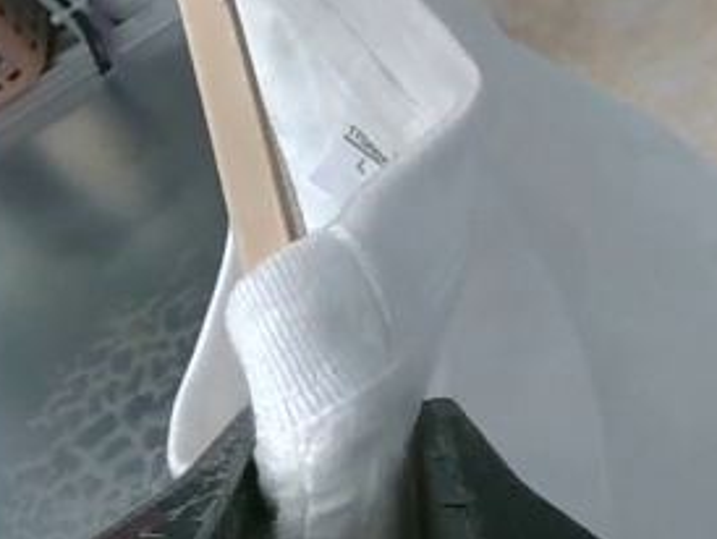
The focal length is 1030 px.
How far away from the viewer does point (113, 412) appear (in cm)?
72.7

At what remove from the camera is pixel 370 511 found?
10.9 centimetres

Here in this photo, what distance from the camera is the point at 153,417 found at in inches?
27.89

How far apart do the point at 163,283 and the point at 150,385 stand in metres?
0.08

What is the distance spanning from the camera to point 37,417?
76.2 centimetres

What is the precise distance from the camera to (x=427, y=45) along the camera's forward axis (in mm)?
160

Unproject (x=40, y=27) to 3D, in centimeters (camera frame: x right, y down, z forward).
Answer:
(-29.6, -22.6, 95.8)

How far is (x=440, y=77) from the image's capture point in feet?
0.53

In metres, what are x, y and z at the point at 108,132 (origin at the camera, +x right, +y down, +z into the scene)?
(-0.214, -0.118, 0.883)

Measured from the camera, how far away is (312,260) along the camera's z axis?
0.12 meters

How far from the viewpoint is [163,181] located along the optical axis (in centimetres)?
81.8

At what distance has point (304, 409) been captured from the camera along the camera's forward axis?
0.367ft

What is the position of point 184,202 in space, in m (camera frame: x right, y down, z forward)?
(-0.134, -0.052, 0.796)

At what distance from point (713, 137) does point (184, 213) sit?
39.3cm
